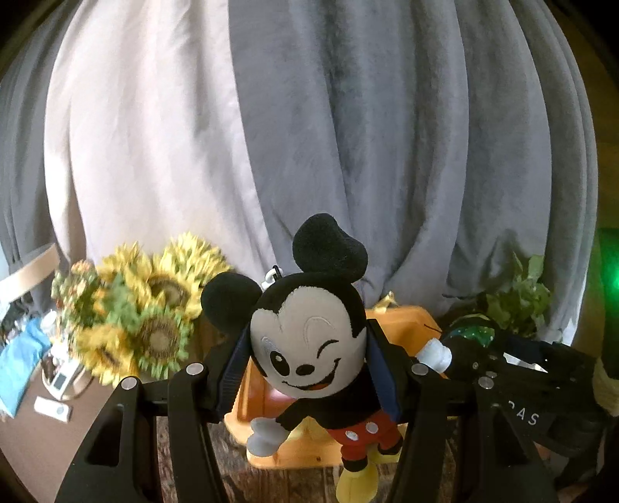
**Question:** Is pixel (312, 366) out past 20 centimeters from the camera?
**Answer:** No

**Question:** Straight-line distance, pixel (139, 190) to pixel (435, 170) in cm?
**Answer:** ~45.1 centimeters

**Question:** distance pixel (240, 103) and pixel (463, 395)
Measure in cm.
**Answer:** It comes to 43.0 centimeters.

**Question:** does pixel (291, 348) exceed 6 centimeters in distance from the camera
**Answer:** Yes

